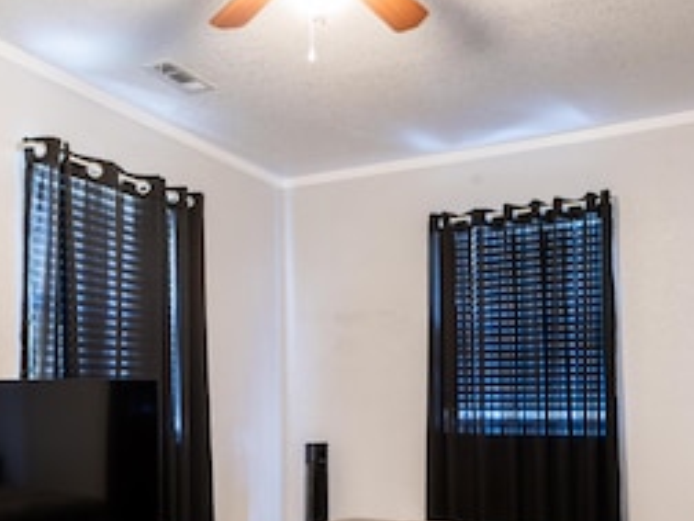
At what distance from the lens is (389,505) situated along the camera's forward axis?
404cm

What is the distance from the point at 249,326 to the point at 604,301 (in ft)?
7.07

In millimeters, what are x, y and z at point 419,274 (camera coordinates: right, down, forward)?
(470, 126, 4255)

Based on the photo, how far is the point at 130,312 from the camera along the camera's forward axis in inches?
132

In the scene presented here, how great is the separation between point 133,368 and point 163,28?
1520 mm

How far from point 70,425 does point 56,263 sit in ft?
2.49

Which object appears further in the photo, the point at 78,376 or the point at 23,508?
the point at 78,376

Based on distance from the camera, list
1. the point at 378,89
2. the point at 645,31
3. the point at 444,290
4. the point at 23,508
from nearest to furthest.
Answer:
1. the point at 23,508
2. the point at 645,31
3. the point at 378,89
4. the point at 444,290

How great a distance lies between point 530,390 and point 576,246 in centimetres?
84

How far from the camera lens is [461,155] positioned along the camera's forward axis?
13.9ft

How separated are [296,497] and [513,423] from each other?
5.33ft

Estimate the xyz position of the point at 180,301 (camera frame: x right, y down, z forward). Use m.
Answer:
(-0.89, 0.26, 3.68)

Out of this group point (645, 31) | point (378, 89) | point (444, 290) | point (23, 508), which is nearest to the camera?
point (23, 508)

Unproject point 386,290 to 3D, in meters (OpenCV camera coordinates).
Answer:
(0.27, 0.23, 4.34)

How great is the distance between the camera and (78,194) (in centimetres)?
321

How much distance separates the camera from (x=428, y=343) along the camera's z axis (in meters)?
4.10

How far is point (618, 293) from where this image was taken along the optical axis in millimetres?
3663

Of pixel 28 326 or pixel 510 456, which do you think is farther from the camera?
pixel 510 456

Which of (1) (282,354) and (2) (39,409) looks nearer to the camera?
(2) (39,409)

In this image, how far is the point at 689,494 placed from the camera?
3263 millimetres

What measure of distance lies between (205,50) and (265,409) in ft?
7.39

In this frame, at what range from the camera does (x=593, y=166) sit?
12.7 ft

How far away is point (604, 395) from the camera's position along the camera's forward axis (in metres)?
3.48
